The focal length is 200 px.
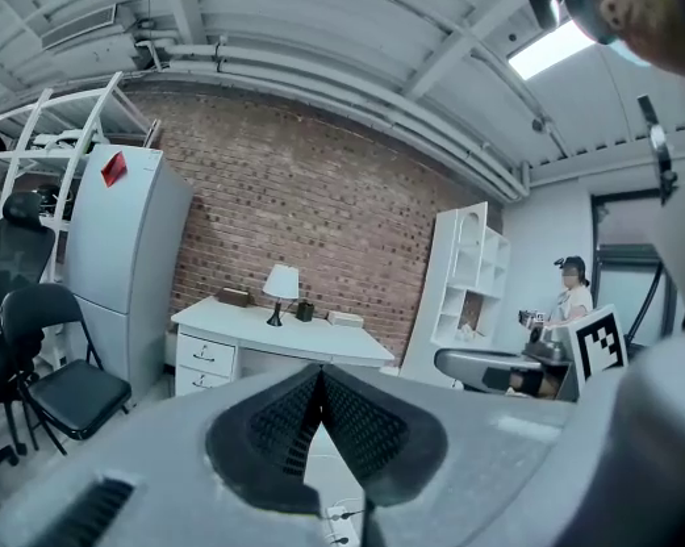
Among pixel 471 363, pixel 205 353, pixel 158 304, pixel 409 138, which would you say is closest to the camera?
pixel 471 363

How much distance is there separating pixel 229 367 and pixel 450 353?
1069mm

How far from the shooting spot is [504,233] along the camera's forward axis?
2.352 m

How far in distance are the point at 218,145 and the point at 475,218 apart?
7.161 ft

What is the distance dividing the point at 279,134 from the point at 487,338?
2.973 meters

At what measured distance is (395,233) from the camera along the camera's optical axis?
178.8 cm

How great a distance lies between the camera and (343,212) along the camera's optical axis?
161.5cm

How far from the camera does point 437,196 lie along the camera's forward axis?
1.936 m

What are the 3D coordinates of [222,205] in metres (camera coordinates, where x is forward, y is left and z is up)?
(1.298, 0.899, 0.517)

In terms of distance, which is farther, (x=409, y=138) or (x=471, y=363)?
(x=409, y=138)

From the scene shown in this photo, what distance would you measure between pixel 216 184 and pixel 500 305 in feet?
10.090

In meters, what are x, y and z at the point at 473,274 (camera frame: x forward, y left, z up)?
(1.390, -0.996, -0.009)

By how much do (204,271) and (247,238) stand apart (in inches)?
16.59

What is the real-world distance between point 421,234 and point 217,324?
1.845 meters

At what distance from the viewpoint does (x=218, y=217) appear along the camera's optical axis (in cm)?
129.6

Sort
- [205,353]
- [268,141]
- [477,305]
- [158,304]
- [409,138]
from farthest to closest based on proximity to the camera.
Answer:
[477,305], [409,138], [268,141], [158,304], [205,353]

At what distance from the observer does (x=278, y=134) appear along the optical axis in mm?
1387

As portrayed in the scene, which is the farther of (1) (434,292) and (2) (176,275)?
(1) (434,292)

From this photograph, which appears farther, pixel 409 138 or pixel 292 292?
pixel 409 138

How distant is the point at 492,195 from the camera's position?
2229 millimetres

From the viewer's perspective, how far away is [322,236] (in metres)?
1.570

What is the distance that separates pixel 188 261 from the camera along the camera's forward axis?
1240 millimetres

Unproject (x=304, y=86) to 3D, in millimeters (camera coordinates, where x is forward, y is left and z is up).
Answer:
(1189, 261, 1482)
